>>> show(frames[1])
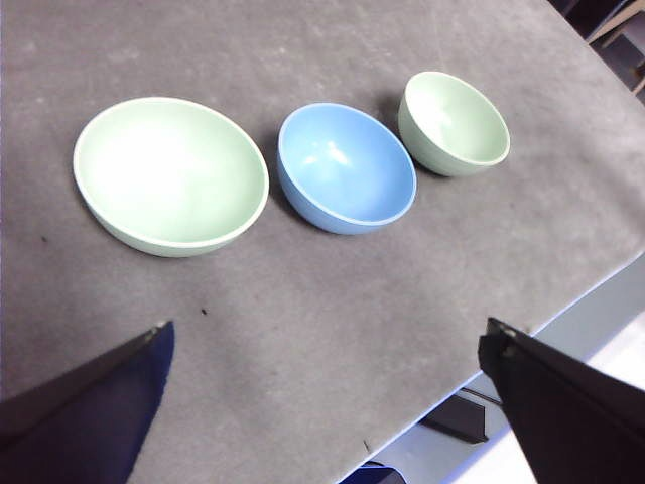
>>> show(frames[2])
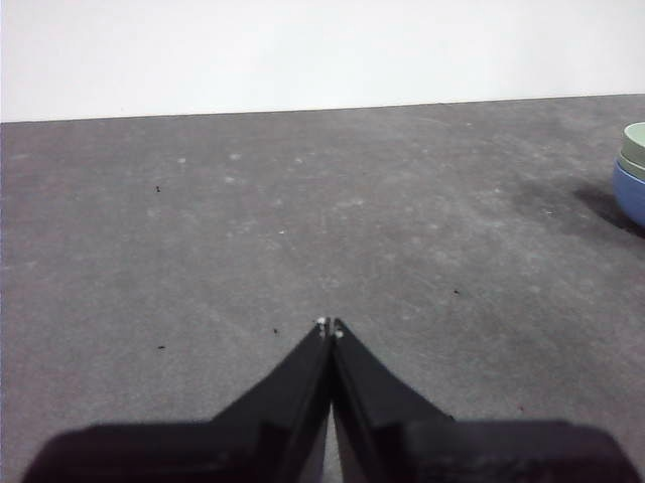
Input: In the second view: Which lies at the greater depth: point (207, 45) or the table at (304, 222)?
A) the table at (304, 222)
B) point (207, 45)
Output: B
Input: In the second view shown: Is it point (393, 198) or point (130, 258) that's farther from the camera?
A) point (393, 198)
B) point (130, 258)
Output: A
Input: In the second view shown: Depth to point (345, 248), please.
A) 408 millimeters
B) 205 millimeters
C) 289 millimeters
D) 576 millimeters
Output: A
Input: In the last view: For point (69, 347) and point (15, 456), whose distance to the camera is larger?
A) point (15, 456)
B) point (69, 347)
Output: B
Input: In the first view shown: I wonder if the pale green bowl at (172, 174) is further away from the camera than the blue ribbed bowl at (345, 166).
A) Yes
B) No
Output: B
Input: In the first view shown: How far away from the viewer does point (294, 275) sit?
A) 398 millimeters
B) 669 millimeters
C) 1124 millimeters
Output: A
